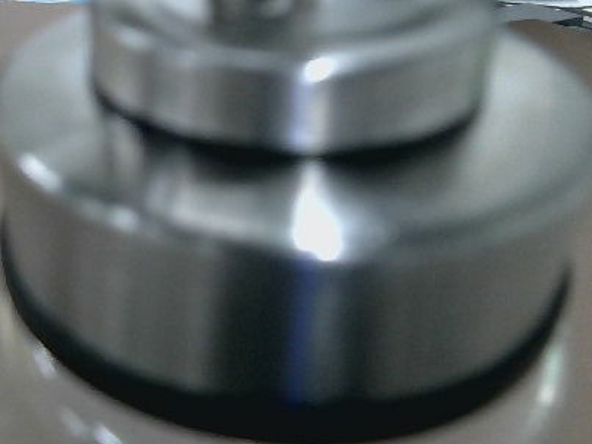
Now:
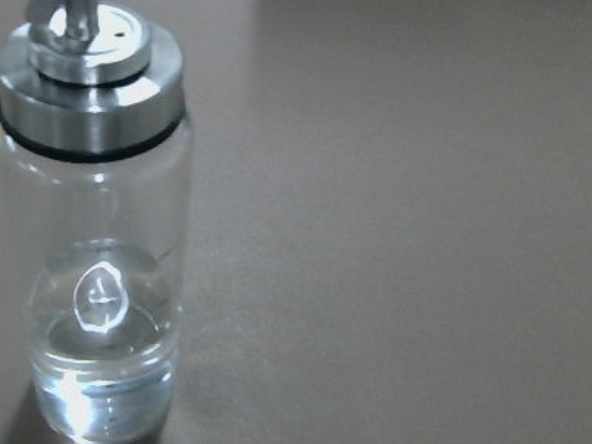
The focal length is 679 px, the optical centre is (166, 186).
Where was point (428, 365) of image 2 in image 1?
out of view
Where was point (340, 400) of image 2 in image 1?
out of view
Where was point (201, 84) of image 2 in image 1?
hidden
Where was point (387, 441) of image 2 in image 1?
out of view
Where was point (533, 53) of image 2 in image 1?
out of view
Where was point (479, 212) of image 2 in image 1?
out of view
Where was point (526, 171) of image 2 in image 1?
out of view
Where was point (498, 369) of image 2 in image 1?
out of view
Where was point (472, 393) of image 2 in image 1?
out of view
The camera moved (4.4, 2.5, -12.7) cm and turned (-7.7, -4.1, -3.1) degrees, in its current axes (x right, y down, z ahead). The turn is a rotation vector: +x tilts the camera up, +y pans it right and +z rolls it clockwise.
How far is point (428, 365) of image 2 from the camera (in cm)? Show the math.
Same point in image 1: out of view, so can't triangulate
Estimated depth ≈ 31.0 cm
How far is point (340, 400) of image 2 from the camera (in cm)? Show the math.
Same point in image 1: out of view, so can't triangulate
Estimated depth ≈ 29.5 cm
